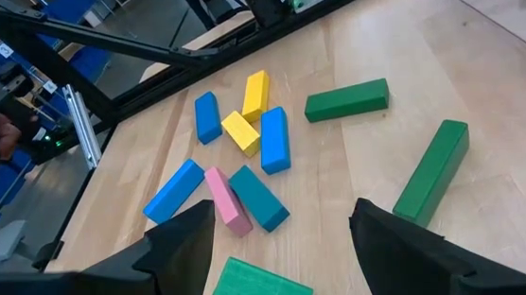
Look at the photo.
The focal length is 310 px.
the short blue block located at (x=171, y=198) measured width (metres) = 0.03
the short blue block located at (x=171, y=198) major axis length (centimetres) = 7
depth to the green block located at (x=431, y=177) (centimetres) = 18
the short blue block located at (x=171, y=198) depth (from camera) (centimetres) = 33
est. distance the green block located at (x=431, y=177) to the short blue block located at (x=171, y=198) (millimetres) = 244
